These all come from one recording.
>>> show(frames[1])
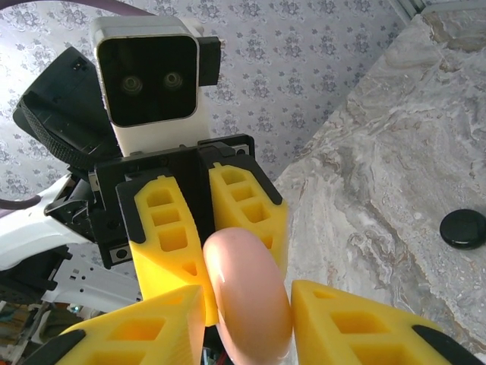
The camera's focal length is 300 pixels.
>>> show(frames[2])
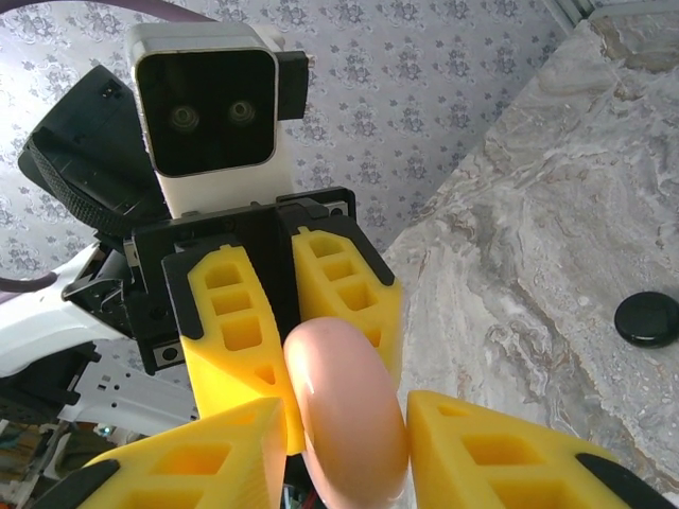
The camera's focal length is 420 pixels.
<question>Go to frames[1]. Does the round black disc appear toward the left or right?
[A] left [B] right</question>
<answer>[B] right</answer>
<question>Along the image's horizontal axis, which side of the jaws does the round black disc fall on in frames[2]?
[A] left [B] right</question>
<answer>[B] right</answer>
